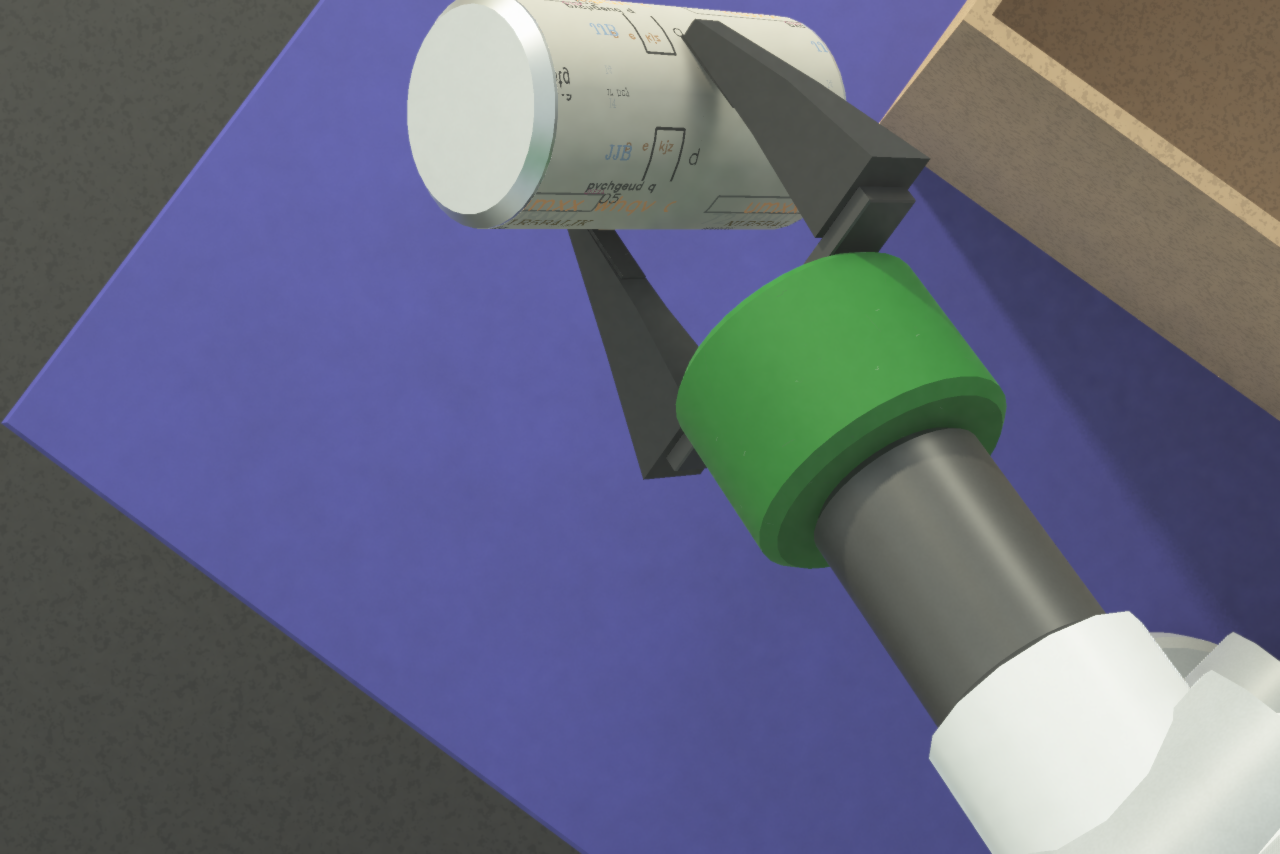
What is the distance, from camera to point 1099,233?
33.20 inches

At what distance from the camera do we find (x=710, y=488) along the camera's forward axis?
0.924 meters

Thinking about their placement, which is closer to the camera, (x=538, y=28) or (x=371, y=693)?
(x=538, y=28)

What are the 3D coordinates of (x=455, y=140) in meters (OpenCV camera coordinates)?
(-0.052, -0.080, 0.633)

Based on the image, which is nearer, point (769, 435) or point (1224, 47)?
point (769, 435)

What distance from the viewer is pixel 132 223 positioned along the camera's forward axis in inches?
67.70

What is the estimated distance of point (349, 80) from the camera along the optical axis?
3.036 feet

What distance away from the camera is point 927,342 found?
58.3 cm

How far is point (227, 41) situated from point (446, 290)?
86.8 cm

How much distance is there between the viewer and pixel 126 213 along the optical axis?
172.0cm

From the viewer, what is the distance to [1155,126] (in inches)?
36.59

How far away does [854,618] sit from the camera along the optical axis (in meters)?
0.924

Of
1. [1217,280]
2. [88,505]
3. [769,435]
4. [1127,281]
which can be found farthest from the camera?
[88,505]

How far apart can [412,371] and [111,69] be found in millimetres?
893

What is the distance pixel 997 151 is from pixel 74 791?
110.4 cm

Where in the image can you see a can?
[594,118]

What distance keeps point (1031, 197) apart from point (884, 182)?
0.279 meters

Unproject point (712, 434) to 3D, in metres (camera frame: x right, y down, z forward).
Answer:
(0.019, 0.002, 0.598)
